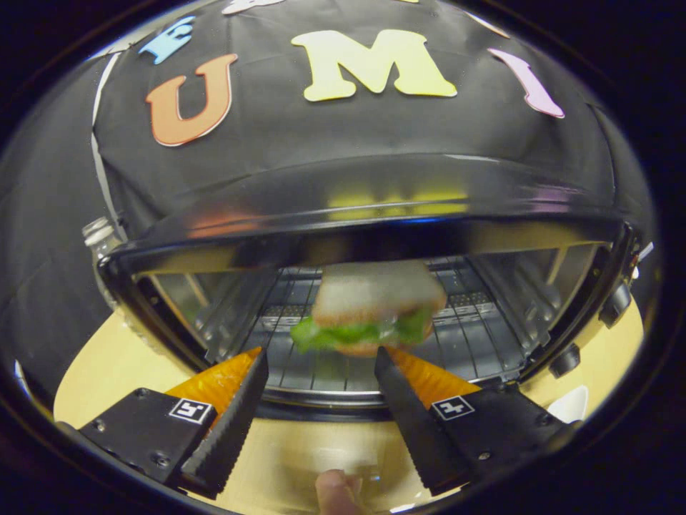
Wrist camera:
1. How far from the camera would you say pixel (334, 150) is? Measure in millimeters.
About 436 millimeters.
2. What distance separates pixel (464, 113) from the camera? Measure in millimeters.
Roughly 352 millimeters from the viewpoint.
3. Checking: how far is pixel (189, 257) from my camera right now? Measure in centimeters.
8.3 centimeters from the camera.
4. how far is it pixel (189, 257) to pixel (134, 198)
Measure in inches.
They're about 25.6 inches apart.
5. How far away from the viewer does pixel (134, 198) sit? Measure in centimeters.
About 43.1 centimeters.
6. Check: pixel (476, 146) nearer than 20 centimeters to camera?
no
